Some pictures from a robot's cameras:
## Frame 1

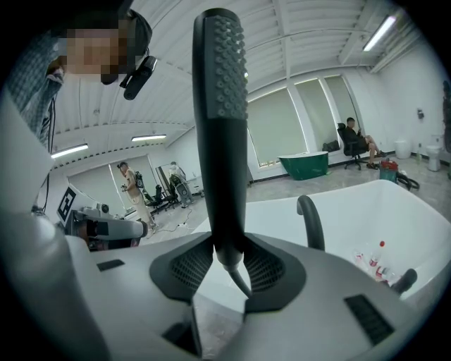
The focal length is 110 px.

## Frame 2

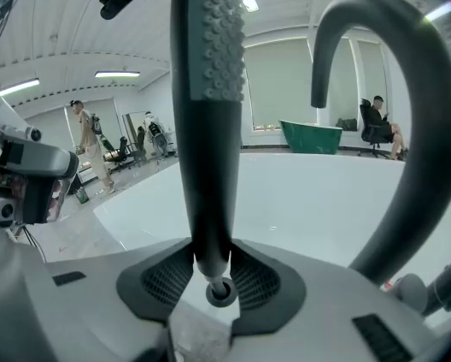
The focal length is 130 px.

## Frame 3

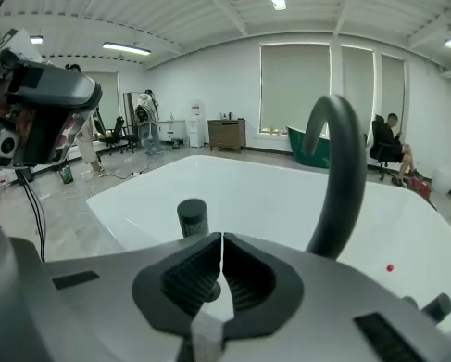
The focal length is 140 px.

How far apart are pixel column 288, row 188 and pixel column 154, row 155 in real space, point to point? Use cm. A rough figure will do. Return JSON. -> {"value_cm": 326}
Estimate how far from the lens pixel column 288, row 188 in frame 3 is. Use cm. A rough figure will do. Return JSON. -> {"value_cm": 79}
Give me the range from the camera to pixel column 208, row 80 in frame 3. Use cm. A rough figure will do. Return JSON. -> {"value_cm": 321}
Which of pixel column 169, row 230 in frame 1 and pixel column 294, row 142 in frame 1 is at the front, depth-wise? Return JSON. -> {"value": "pixel column 169, row 230 in frame 1"}
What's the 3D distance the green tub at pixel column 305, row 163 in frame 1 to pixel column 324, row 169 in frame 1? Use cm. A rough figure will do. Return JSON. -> {"value_cm": 56}
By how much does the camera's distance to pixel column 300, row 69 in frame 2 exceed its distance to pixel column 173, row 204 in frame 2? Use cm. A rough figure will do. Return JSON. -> {"value_cm": 168}
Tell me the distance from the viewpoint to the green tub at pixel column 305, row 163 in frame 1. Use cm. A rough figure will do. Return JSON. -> {"value_cm": 220}
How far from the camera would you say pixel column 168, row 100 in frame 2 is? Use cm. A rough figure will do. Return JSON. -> {"value_cm": 357}
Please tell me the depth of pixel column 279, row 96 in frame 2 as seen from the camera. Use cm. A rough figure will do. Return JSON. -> {"value_cm": 272}
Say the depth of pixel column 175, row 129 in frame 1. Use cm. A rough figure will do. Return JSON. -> {"value_cm": 348}
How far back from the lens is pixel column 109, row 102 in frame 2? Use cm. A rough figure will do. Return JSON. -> {"value_cm": 294}
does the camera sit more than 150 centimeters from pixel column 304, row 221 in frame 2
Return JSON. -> {"value": false}
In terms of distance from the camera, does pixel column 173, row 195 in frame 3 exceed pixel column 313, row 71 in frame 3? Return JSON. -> {"value": false}
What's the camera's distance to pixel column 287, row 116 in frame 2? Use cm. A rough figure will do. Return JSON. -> {"value_cm": 285}
